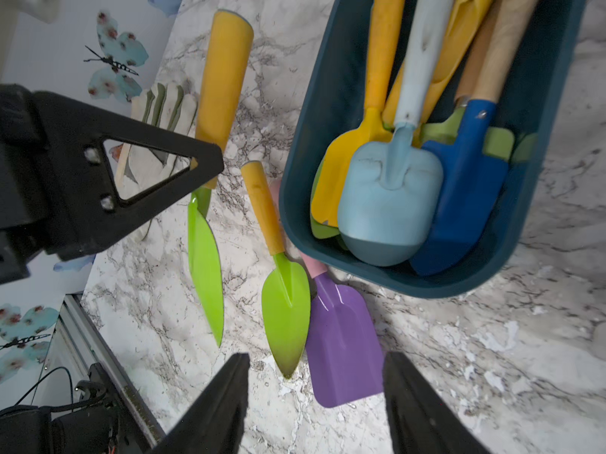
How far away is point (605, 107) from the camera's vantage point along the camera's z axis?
16.7cm

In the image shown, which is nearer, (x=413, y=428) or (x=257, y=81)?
(x=413, y=428)

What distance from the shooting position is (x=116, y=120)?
0.11m

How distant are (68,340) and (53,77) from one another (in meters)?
0.46

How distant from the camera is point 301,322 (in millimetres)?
245

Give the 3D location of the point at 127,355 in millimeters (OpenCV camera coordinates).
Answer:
(-279, 191, 414)

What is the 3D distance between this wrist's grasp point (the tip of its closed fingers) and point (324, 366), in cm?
14.9

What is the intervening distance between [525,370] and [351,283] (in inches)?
5.25

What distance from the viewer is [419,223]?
7.21 inches

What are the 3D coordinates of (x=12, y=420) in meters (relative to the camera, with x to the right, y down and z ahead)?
(-0.347, 0.216, 0.315)

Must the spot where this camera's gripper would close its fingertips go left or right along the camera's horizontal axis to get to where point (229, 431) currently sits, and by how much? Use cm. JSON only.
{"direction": "left", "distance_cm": 2.6}

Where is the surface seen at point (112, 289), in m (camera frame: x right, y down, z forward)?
(-0.345, 0.105, 0.471)

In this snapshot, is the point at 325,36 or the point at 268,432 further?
the point at 268,432

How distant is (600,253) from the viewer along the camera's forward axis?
0.520 ft

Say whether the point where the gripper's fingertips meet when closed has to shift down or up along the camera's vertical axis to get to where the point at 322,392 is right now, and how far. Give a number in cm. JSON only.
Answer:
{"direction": "down", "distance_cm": 8.2}

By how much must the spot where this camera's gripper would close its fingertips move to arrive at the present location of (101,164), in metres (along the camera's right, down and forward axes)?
(-0.088, -0.075, 0.015)

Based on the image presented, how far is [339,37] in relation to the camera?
22.1cm

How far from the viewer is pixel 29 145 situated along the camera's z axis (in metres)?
0.10

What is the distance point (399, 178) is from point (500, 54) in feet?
0.32

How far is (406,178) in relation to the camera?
182mm

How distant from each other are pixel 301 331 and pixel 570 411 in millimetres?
190

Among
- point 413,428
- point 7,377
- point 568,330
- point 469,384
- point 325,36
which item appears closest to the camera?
point 413,428

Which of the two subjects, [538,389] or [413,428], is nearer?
[413,428]

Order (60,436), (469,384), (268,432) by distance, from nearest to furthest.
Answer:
(469,384)
(268,432)
(60,436)

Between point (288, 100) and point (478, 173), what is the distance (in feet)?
0.75

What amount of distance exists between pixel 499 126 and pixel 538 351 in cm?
14.9

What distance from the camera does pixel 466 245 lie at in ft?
0.62
